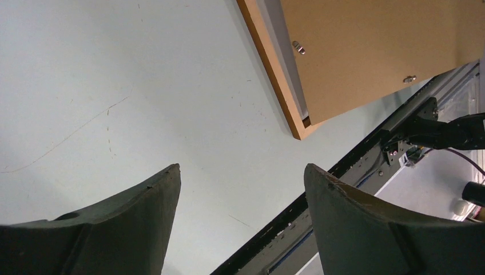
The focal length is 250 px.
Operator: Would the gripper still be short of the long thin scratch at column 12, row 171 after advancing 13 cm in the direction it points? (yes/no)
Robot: No
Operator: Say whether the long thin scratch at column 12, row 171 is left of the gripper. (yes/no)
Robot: Yes
